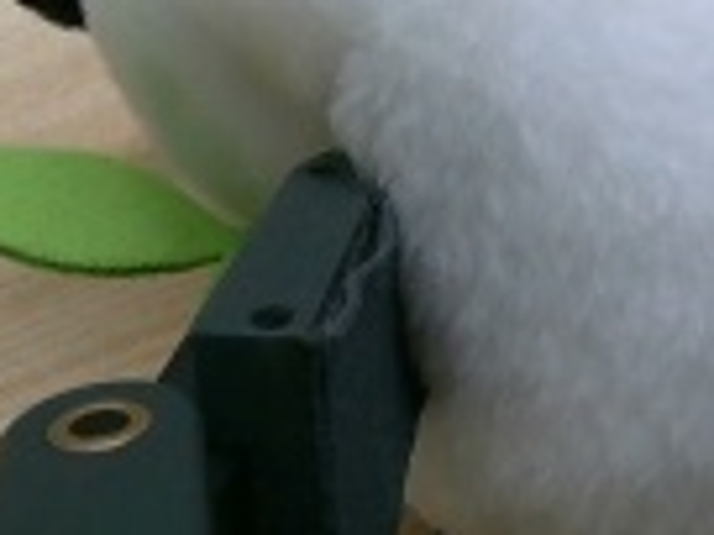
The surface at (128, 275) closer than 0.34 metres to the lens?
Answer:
yes
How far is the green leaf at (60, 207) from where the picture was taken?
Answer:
0.183 metres
